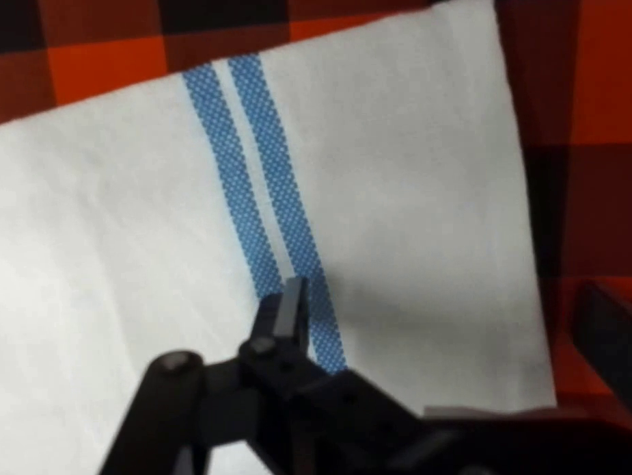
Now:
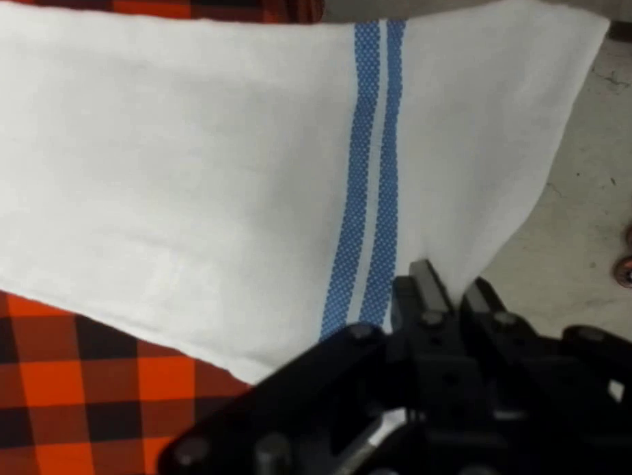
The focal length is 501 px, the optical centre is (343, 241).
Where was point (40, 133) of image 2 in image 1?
out of view
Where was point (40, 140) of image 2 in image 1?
out of view
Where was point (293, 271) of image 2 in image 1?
out of view
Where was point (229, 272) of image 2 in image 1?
out of view
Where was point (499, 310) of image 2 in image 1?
on the gripper
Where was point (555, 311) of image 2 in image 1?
out of view
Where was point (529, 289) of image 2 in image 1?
out of view
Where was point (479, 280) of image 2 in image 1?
on the gripper
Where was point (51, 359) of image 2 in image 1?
out of view
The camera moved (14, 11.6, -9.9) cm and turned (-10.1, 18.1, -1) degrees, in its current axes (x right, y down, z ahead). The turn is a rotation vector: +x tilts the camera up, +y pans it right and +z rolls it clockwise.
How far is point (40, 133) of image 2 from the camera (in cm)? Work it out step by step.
In image 1: out of view, so can't triangulate
Estimated depth ≈ 18.8 cm
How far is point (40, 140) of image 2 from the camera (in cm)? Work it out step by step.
In image 1: out of view, so can't triangulate
Estimated depth ≈ 18.8 cm
